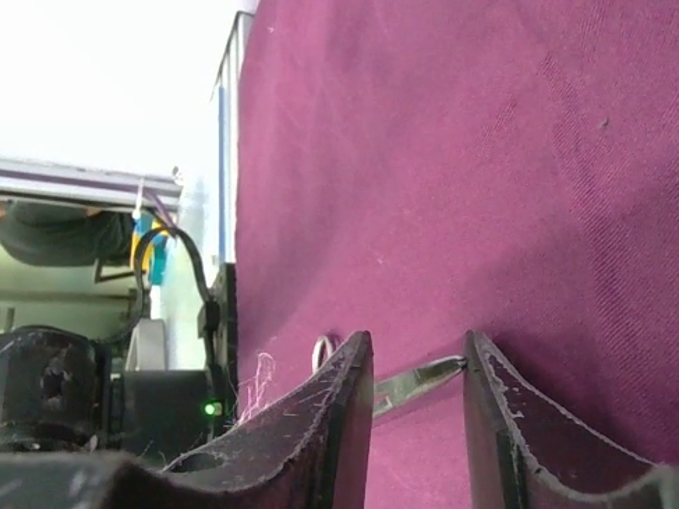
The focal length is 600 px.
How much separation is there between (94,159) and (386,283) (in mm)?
574

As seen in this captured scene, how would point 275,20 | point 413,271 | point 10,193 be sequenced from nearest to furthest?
point 413,271 < point 275,20 < point 10,193

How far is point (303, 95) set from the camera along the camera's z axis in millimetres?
304

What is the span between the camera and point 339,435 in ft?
0.30

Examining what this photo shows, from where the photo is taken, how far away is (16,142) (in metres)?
0.66

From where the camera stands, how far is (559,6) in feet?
0.41

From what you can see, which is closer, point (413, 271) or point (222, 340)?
point (413, 271)

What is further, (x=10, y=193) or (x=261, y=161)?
(x=10, y=193)

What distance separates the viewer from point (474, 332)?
0.14 metres

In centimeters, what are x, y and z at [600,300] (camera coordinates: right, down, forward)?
(4.8, 0.9, 10.6)

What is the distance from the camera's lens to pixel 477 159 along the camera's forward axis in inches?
5.93

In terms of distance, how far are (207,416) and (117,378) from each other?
5.8 cm

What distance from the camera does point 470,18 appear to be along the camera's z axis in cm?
15.9

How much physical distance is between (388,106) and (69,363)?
0.25 m

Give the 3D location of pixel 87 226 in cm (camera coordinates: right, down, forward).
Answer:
(-100.7, -11.2, 263.5)

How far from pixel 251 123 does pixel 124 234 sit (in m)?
2.46

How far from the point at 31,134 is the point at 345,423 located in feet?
2.10

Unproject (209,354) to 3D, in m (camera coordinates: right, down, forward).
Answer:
(-0.086, 0.069, 0.432)

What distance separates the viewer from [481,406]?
106mm

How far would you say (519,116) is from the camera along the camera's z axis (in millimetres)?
135

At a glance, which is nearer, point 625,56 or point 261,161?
point 625,56

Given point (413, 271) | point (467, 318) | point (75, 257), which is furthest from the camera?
point (75, 257)

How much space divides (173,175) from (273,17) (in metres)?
0.39
